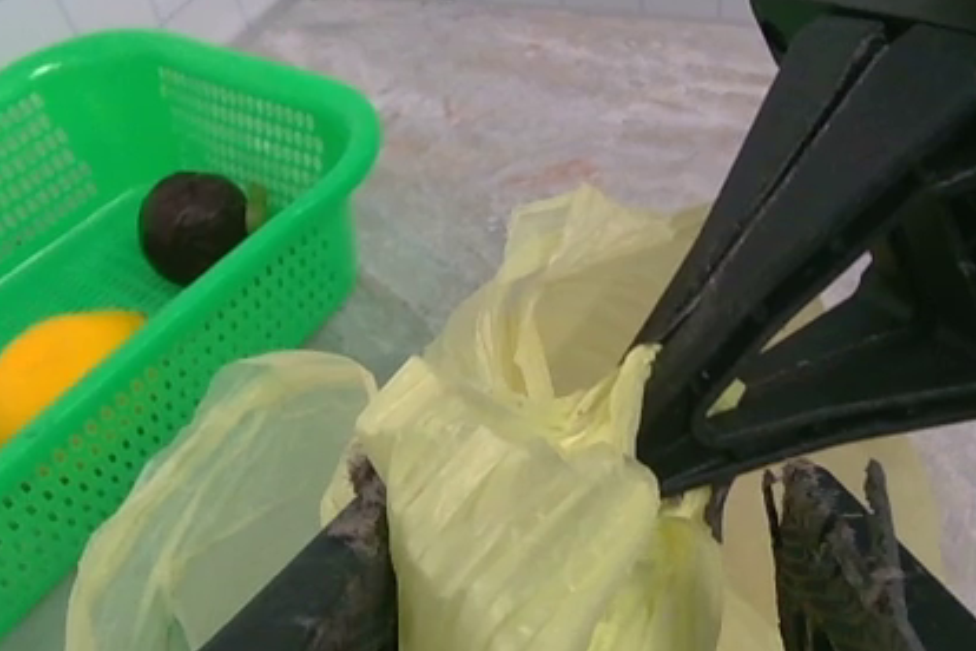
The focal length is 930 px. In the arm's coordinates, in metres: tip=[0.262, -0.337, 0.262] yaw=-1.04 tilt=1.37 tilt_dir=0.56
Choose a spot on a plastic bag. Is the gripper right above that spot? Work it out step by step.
Plastic bag: pixel (517, 553)
Spot straight below the gripper: (597, 520)
Gap right in the picture ≈ -0.007 m
Gap up in the picture ≈ -0.006 m
Picture right, in the arm's axes = (cos(yaw), sin(yaw)) = (cos(-1.04), sin(-1.04)) = (0.506, -0.862)
Picture up, in the arm's axes = (-sin(yaw), cos(yaw)) = (0.862, 0.506)
Move = gap right * picture right + gap up * picture up = -0.007 * (0.506, -0.862) + (-0.006) * (0.862, 0.506) = (-0.009, 0.003) m
Goal = tip + move = (0.262, -0.337) + (-0.009, 0.003) = (0.253, -0.334) m
Length of the move = sqrt((-0.009)^2 + 0.003^2) = 0.009 m
Lined up (within 0.02 m)? 0.009 < 0.02, so yes
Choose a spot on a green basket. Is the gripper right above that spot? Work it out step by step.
Green basket: pixel (293, 234)
Spot straight below the gripper: (597, 520)
Gap right in the picture ≈ -0.149 m
Gap up in the picture ≈ 0.246 m
Picture right, in the arm's axes = (cos(yaw), sin(yaw)) = (cos(-1.04), sin(-1.04)) = (0.506, -0.862)
Picture up, in the arm's axes = (-sin(yaw), cos(yaw)) = (0.862, 0.506)
Move = gap right * picture right + gap up * picture up = -0.149 * (0.506, -0.862) + 0.246 * (0.862, 0.506) = (0.137, 0.253) m
Goal = tip + move = (0.262, -0.337) + (0.137, 0.253) = (0.399, -0.084) m
Length of the move = sqrt(0.137^2 + 0.253^2) = 0.288 m
Lined up (within 0.02 m)? 0.288 >= 0.02, so no
